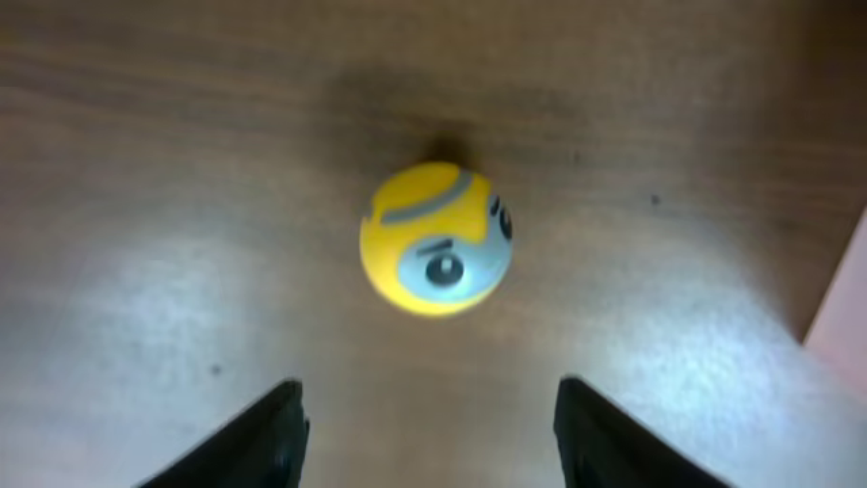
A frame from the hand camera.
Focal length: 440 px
- Measured only along the gripper's pointing direction, how far away from the fingertips is the small yellow ball toy?
- 6.5 centimetres
- By how much, and which way, is the small yellow ball toy off to the side of the gripper?
- 0.2 centimetres right
